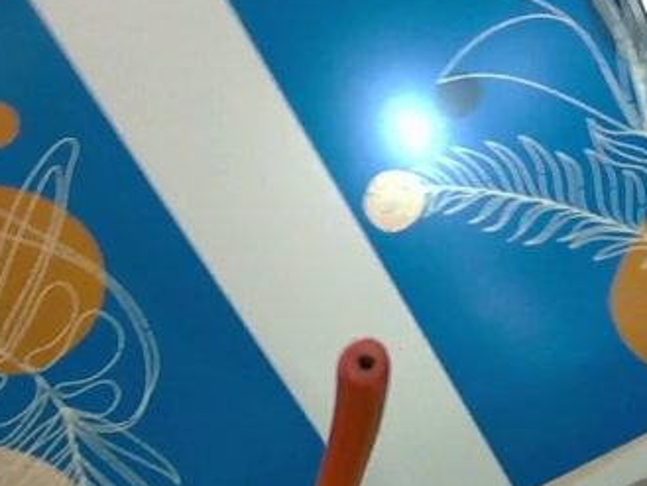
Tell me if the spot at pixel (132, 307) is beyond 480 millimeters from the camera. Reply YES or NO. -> YES
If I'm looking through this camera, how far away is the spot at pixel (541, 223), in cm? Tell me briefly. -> The camera is separated from the spot at pixel (541, 223) by 63.6 centimeters.
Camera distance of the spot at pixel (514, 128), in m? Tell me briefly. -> Along the camera's viewing axis, the spot at pixel (514, 128) is 0.613 meters out.
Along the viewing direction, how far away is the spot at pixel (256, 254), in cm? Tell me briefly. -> The camera sees the spot at pixel (256, 254) at a depth of 63.1 centimeters.
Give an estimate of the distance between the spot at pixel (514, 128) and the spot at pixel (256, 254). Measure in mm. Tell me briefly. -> Straight-line distance, the spot at pixel (514, 128) to the spot at pixel (256, 254): 227 millimeters.
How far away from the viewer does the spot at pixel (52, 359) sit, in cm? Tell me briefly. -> Measured from the camera, the spot at pixel (52, 359) is 64.7 centimeters away.
